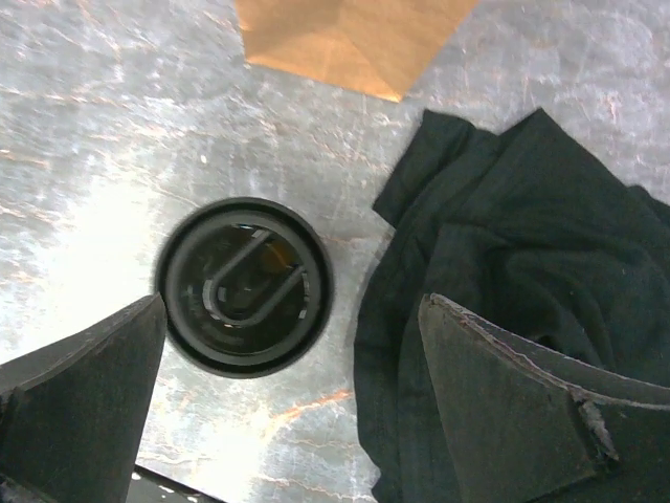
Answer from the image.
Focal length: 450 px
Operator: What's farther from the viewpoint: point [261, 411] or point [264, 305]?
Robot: Point [261, 411]
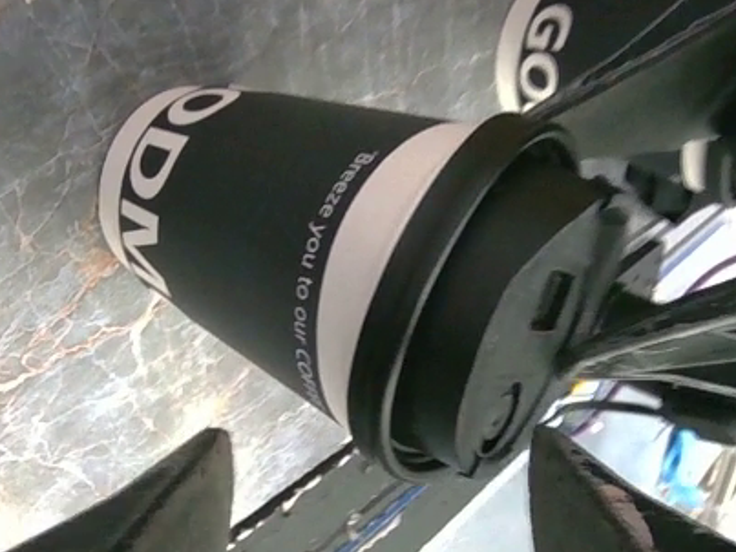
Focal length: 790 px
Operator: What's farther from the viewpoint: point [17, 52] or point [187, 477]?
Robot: Point [17, 52]
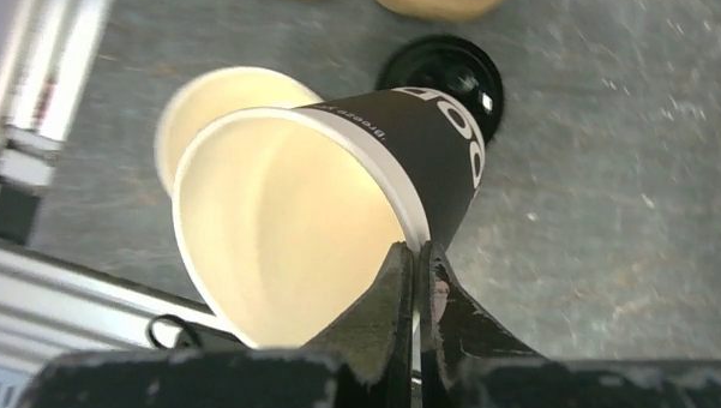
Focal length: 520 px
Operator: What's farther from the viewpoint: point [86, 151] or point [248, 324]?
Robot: Point [86, 151]
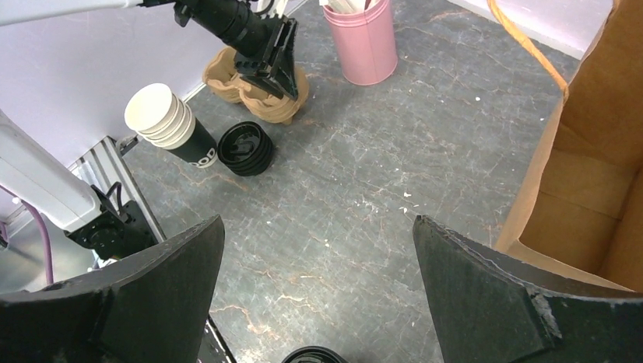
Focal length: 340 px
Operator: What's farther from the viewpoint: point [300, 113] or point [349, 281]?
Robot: Point [300, 113]
